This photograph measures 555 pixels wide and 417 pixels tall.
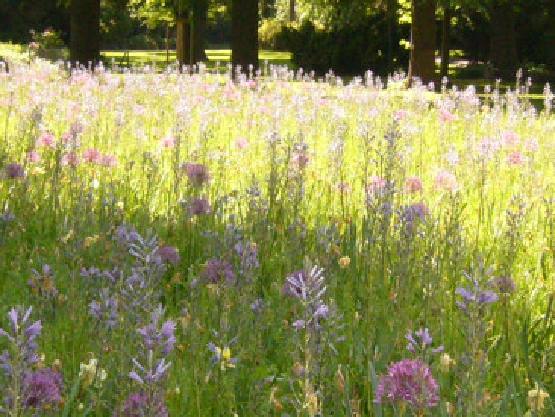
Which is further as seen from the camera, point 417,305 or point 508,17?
point 508,17

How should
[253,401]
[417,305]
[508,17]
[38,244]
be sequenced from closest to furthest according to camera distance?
[253,401]
[417,305]
[38,244]
[508,17]

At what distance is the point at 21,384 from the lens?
2085 millimetres

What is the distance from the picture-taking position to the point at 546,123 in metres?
9.67

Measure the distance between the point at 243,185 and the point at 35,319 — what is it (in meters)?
3.25

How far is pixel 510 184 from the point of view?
746 centimetres

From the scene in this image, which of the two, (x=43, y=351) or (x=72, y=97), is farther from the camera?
(x=72, y=97)

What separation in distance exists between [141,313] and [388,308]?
1.53 m

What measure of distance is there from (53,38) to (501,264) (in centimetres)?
5041

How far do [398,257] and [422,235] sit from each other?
2.25 ft

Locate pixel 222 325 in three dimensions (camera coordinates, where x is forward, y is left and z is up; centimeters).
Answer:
(315, 16, -34)

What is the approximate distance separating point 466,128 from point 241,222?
15.0 ft

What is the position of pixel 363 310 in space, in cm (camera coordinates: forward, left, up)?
(405, -32, -38)

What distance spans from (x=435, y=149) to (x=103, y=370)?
21.0 feet

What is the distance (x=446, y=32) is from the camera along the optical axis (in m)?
31.5

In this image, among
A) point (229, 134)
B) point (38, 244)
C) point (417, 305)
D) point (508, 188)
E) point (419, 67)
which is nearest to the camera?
point (417, 305)

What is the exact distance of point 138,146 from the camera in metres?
8.26

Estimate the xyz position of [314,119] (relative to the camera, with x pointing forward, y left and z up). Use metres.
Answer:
(8.92, -0.31, 0.74)

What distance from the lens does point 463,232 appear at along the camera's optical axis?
5.71 meters

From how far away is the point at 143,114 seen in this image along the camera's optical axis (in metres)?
9.30

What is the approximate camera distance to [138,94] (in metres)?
10.1

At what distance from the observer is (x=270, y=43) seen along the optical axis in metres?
53.4
